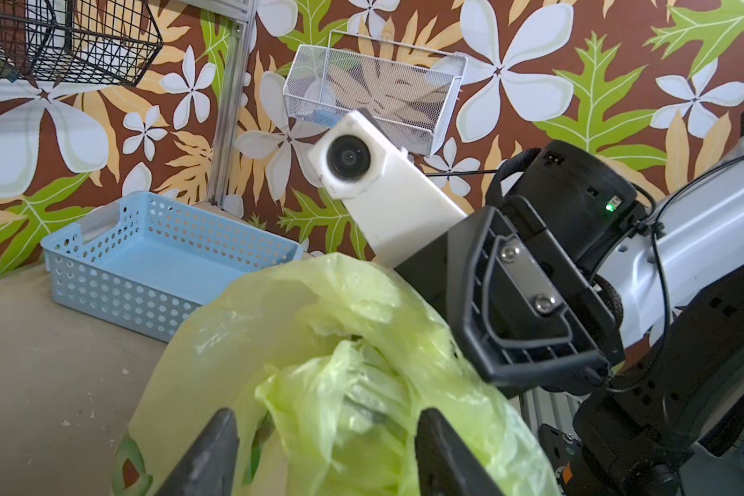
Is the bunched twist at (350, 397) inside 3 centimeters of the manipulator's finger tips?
yes
